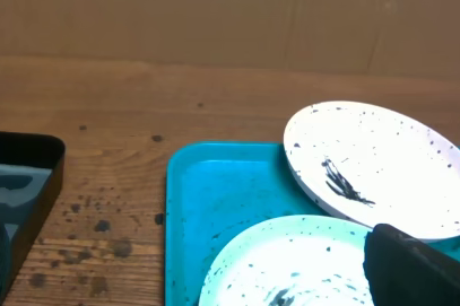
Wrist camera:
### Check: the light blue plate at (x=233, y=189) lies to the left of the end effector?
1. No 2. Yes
1

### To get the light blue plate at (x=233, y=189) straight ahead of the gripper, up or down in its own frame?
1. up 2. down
2

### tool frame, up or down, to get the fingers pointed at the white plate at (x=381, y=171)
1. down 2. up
1

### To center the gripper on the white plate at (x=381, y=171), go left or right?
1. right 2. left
1

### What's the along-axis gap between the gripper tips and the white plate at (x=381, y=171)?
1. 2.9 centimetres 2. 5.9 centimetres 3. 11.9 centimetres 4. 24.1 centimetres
4

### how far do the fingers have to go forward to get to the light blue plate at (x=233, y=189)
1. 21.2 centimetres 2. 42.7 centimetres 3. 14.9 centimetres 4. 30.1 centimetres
1

